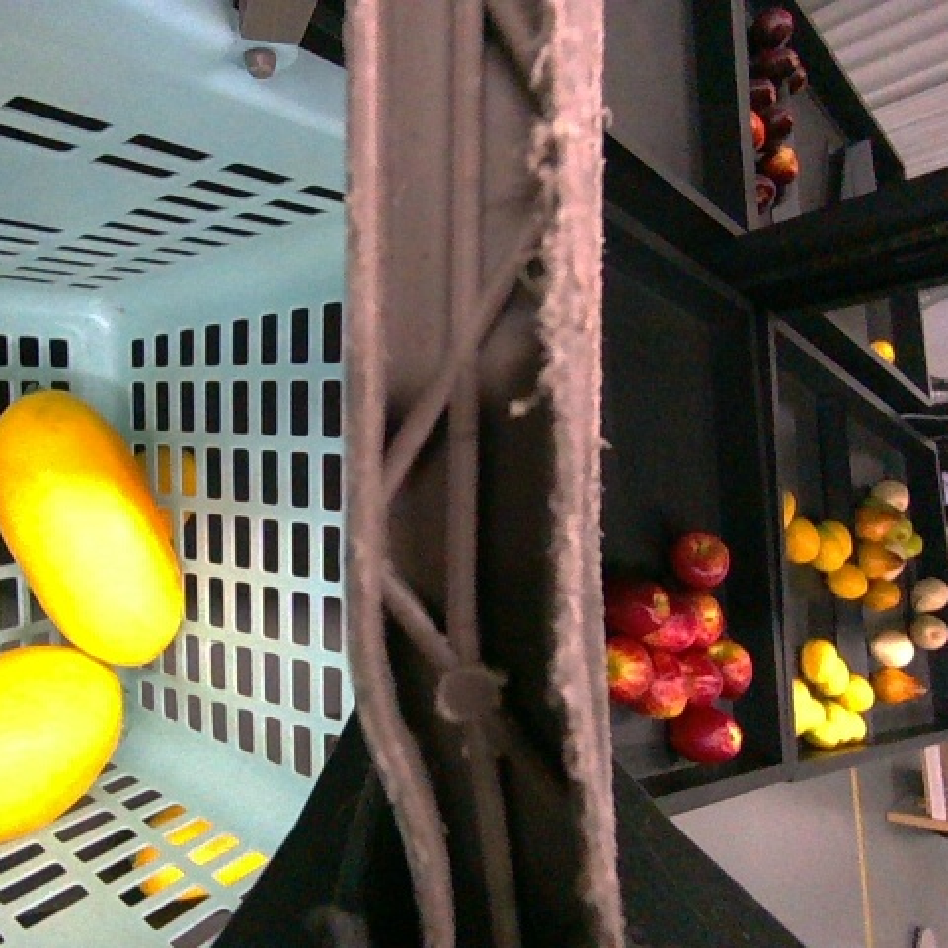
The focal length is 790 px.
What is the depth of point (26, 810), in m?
0.275
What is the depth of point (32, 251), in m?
0.259
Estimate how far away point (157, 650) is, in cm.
31.5
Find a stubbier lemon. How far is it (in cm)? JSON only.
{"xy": [8, 745], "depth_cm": 27.3}
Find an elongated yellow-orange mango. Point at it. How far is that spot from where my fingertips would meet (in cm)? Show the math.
Where the fingertips would meet: pixel (439, 649), depth ≈ 10.2 cm
Elongated yellow-orange mango: pixel (85, 522), depth ≈ 28.7 cm
Ahead = object depth − fingertip depth = 28.7 − 10.2 = 18.5 cm
Right of the fingertips ≈ -11.3 cm
Down from the fingertips ≈ -0.7 cm
Total distance = √(ahead² + right² + down²) = √(18.5² + (-11.3)² + (-0.7)²) = 21.7 cm
